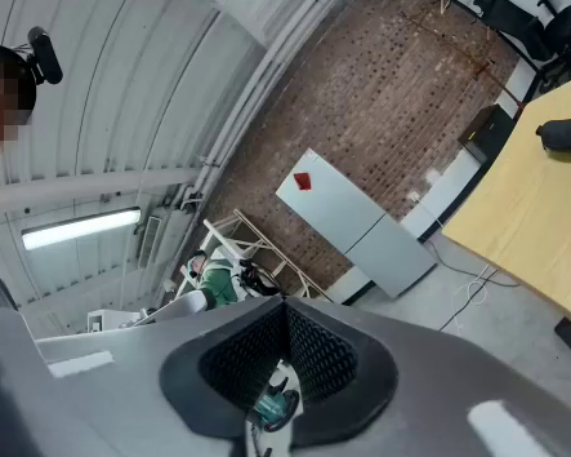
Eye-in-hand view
At what distance from the camera does the spot at pixel <424, 242> appear?
1.89 meters

Going by depth from the camera, is the spot at pixel <309, 258> the nearer one relative to the spot at pixel <365, 256>?
no

Camera-to-spot at pixel <276, 111> range?
2.10 meters

What depth does the camera see the spot at pixel <232, 23> at?
1.24 meters

Please report the distance between the lens and the spot at pixel <422, 72>.
1.39 meters

Could you estimate how far the spot at pixel <179, 159> is from the camera?
2.22 meters

